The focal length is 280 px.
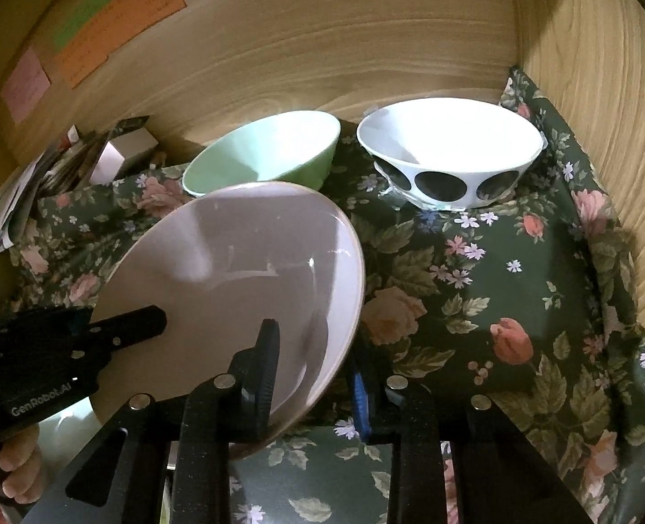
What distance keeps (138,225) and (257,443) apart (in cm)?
30.3

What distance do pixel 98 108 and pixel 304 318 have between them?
1.229ft

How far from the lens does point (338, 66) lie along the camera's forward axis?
0.226 m

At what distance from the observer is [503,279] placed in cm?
14.2

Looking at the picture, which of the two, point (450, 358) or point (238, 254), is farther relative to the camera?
point (238, 254)

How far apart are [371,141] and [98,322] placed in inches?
8.75

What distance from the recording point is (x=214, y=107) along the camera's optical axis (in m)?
0.261

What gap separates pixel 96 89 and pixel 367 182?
35.5 cm

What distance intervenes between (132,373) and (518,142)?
0.986ft

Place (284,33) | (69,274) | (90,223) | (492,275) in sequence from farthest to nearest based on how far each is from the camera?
(69,274) → (90,223) → (284,33) → (492,275)

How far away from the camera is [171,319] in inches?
6.22

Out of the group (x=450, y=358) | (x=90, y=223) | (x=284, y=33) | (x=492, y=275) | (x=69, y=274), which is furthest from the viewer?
(x=69, y=274)

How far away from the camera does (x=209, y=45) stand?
0.660ft

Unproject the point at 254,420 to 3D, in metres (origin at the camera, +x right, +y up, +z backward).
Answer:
(-0.018, -0.043, -0.065)

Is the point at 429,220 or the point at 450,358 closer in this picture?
the point at 450,358

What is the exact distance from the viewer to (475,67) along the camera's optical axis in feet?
0.665

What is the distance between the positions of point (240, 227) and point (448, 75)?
0.826 feet

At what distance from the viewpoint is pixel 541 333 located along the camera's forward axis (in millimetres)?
115

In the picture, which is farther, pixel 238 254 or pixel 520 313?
pixel 238 254

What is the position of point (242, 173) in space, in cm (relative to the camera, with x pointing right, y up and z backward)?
(-8.4, 9.4, -27.5)

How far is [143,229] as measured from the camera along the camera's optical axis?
270 millimetres

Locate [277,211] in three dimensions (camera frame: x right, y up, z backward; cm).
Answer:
(-2.5, 2.9, -15.6)

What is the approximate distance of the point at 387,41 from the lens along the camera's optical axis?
7.83 inches
